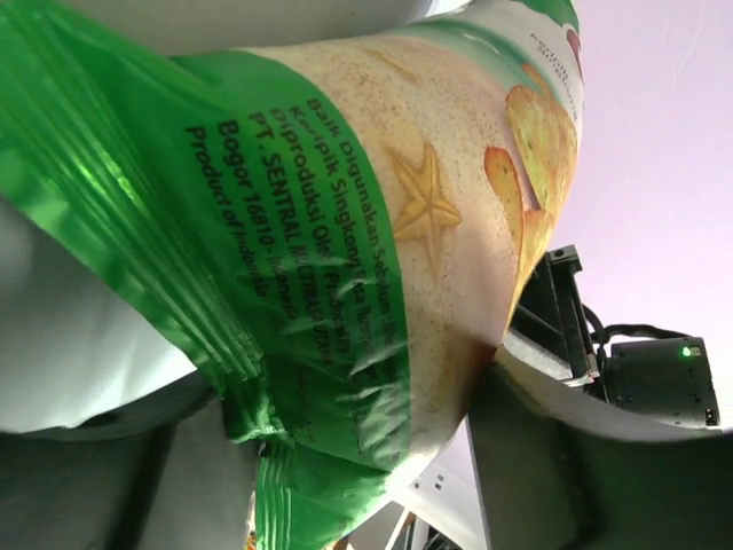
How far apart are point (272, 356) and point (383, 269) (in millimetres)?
28

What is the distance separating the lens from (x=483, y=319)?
0.108 m

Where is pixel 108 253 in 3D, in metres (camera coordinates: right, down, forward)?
(-0.042, -0.004, 0.072)

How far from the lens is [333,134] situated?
76mm

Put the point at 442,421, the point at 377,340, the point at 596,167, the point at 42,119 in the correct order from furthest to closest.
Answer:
the point at 596,167 → the point at 442,421 → the point at 377,340 → the point at 42,119

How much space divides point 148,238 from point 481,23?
0.120m

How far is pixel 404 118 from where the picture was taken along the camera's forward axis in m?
0.089

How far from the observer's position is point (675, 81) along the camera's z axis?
562mm

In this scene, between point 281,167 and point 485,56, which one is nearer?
point 281,167

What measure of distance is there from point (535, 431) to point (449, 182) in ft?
0.166

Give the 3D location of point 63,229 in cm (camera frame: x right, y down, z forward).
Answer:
(-4.8, -0.8, 6.9)

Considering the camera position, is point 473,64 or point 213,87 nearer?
point 213,87

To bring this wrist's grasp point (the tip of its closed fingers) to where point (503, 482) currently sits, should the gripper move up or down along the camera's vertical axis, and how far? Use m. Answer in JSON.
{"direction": "down", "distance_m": 0.024}

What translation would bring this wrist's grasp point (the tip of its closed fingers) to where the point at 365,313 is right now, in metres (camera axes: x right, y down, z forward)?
(0.001, -0.011, -0.064)

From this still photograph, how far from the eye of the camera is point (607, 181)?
62.1 centimetres

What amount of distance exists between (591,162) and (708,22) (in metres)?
0.194

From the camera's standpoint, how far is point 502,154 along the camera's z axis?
0.110 meters

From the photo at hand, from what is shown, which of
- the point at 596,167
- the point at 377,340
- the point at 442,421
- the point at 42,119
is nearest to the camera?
the point at 42,119

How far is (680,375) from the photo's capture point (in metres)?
0.272

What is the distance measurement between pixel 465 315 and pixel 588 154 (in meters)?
0.610

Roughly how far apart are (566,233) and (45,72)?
68.6 cm

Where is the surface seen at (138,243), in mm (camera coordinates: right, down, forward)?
(-37, -6, 71)

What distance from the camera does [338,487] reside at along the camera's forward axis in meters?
0.106

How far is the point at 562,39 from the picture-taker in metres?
0.162

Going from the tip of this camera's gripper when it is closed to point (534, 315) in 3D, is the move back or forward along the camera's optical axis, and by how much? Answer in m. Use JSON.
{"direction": "forward", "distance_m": 0.089}

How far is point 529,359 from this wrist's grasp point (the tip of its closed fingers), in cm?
10.7

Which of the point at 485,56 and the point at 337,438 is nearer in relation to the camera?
the point at 337,438
